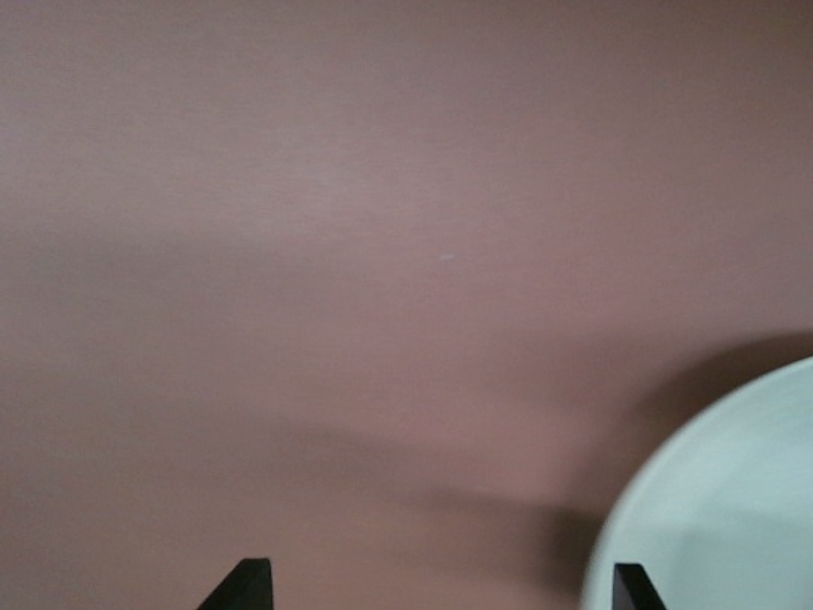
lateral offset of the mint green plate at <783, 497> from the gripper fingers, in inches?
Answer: The horizontal offset in the image from the tool tip to the mint green plate at <783, 497> is 5.1 in right.
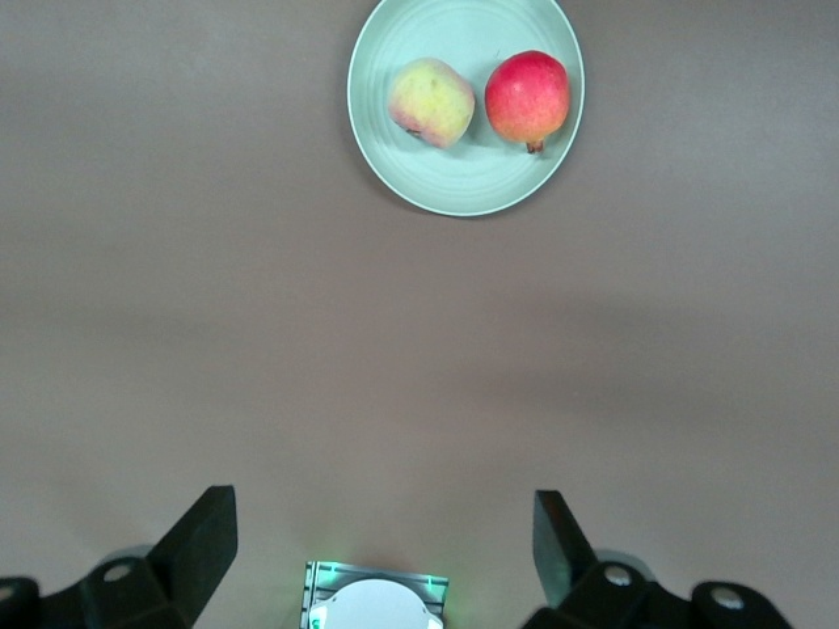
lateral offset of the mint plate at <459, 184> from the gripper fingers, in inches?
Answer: The horizontal offset in the image from the tool tip to the mint plate at <459, 184> is 2.1 in right.
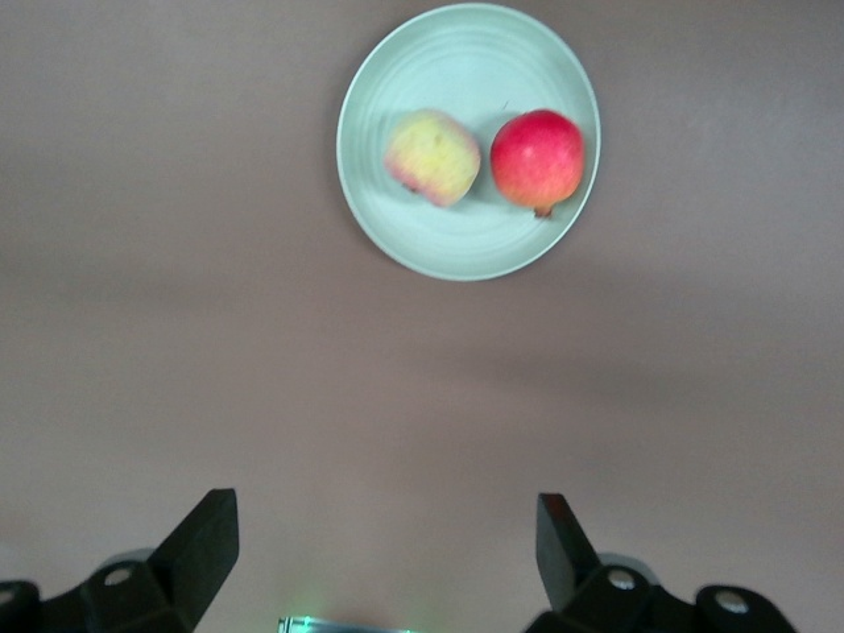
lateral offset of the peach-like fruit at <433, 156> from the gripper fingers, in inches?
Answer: The horizontal offset in the image from the tool tip to the peach-like fruit at <433, 156> is 0.8 in right.
